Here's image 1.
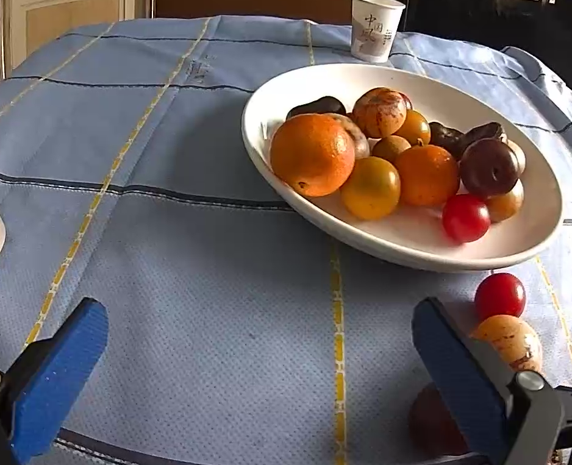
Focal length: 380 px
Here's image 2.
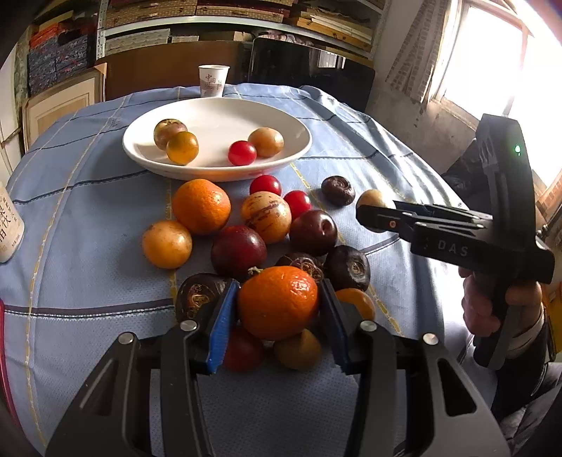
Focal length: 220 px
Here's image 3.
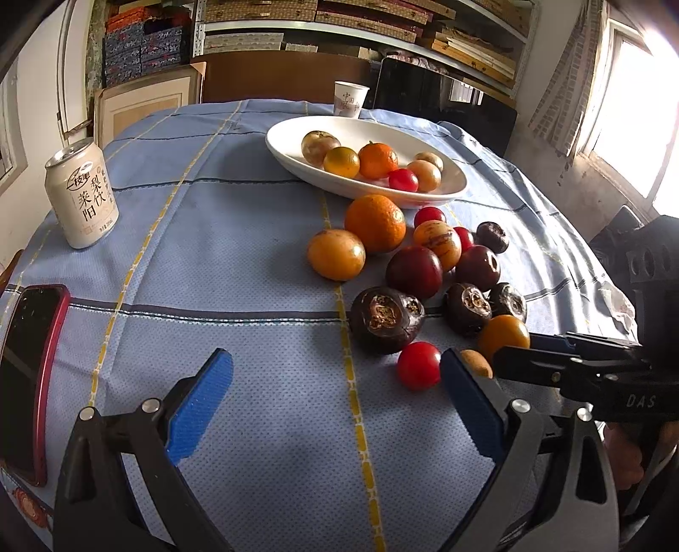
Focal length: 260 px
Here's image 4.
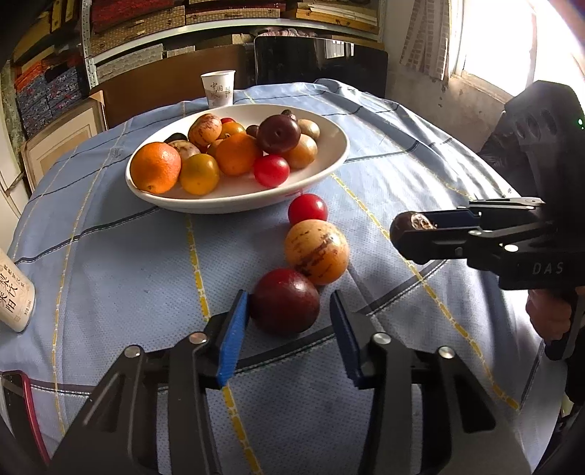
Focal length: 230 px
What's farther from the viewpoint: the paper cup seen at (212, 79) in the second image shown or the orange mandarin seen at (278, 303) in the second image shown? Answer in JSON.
{"result": "paper cup"}
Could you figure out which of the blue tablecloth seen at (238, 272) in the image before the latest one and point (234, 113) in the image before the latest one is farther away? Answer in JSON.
{"result": "point (234, 113) in the image before the latest one"}
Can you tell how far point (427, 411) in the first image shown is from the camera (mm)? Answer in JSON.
{"result_mm": 138}
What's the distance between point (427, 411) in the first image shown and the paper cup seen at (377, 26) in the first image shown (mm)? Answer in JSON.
{"result_mm": 438}
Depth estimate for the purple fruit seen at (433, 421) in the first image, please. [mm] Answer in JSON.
{"result_mm": 133}
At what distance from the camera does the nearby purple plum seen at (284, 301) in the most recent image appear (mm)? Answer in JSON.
{"result_mm": 111}
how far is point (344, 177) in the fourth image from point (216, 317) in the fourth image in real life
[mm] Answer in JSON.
{"result_mm": 203}
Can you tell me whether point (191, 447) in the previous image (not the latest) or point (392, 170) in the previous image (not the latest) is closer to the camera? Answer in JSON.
{"result": "point (191, 447) in the previous image (not the latest)"}
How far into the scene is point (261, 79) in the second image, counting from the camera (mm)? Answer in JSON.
{"result_mm": 1047}
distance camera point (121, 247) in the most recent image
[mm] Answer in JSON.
{"result_mm": 164}
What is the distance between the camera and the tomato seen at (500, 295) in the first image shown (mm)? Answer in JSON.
{"result_mm": 176}
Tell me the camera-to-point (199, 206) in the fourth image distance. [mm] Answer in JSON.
{"result_mm": 150}
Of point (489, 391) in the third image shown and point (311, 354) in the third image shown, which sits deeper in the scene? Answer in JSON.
{"result": "point (311, 354) in the third image shown"}
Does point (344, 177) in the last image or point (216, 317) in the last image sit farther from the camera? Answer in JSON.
{"result": "point (344, 177) in the last image"}
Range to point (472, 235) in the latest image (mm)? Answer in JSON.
{"result_mm": 88}
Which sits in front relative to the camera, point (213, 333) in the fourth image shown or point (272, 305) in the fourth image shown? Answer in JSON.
{"result": "point (213, 333) in the fourth image shown"}
